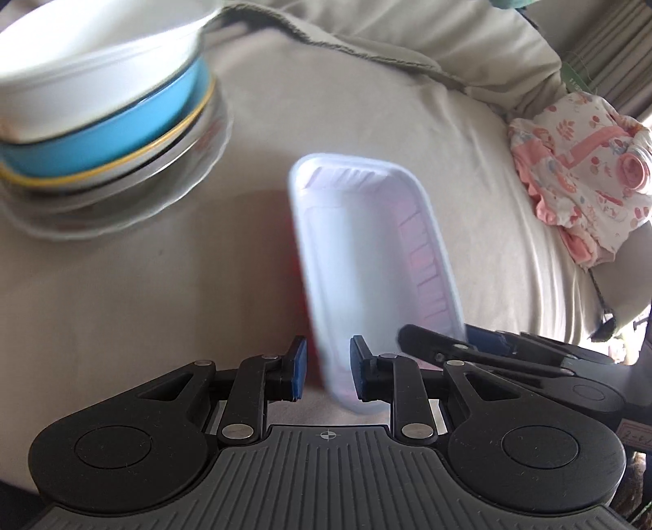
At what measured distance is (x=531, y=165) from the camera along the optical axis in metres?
0.479

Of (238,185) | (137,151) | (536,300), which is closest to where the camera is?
(137,151)

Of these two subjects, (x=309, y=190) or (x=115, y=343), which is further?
(x=309, y=190)

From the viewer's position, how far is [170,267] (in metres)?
0.175

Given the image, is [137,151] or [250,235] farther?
[250,235]

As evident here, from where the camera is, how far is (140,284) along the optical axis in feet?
0.536

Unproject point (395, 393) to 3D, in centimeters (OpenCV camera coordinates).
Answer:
(1.9, 3.4, 7.8)

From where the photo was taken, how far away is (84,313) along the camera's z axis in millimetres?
141

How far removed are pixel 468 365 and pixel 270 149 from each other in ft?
0.733

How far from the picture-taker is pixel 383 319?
207 millimetres

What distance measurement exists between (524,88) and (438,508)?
2.848 ft

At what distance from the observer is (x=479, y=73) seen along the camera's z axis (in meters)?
0.539

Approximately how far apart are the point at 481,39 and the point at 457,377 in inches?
28.02

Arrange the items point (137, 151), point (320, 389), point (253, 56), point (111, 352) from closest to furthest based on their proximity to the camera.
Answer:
point (137, 151) < point (111, 352) < point (320, 389) < point (253, 56)

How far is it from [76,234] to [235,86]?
21.9 cm

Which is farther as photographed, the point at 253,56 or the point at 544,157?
the point at 544,157

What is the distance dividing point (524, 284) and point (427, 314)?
21.6cm

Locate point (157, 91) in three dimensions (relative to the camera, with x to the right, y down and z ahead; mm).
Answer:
(-79, -83, 109)

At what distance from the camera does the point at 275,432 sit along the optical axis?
62mm

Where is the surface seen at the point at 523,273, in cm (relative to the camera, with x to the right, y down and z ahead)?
(25.2, 0.6, 33.3)

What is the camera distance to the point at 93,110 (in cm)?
8.9

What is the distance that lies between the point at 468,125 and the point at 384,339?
0.424 metres

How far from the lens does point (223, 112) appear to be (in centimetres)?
19.0
